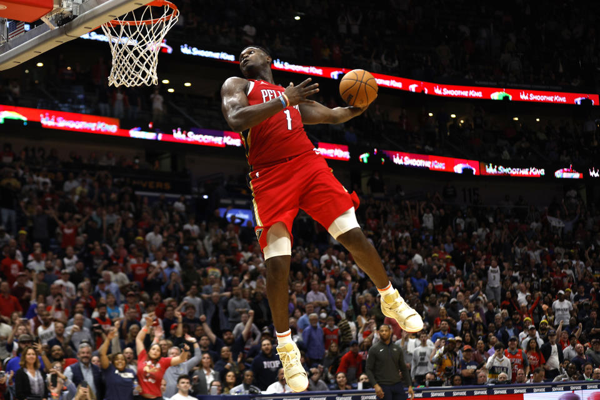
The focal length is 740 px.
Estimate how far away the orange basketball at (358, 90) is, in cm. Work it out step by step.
Opposite edges: (338, 88), (378, 88)
Real span ≈ 27.0 cm
Apparent span = 378 − 338 = 40 px
Depth = focal length × real span / apparent span = 740 × 27.0 / 40 = 499.5 cm
